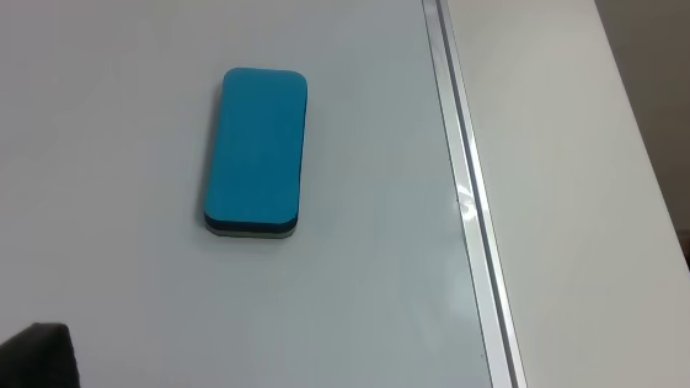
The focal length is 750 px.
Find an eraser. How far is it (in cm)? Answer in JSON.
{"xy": [256, 153], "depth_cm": 44.0}
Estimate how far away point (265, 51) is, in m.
0.52
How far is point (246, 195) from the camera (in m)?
0.42
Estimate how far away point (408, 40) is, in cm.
55.2
